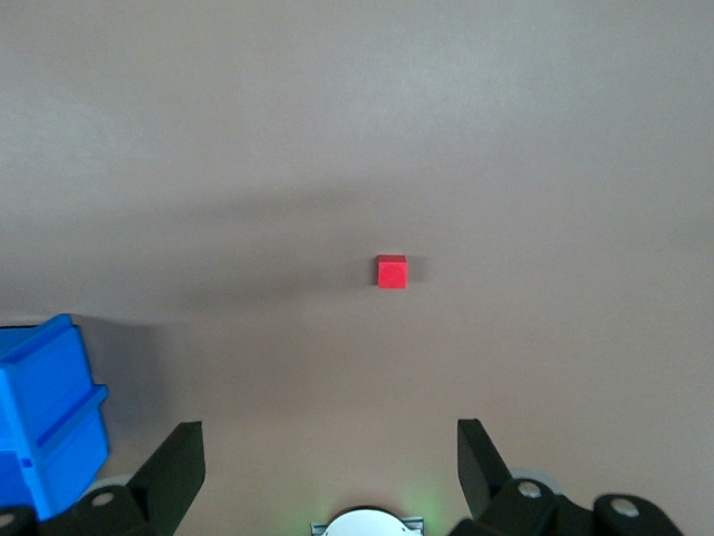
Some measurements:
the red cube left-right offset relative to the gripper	right: 2.2 in
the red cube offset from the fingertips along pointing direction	15.2 in
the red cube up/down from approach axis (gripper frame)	up: 0.6 in
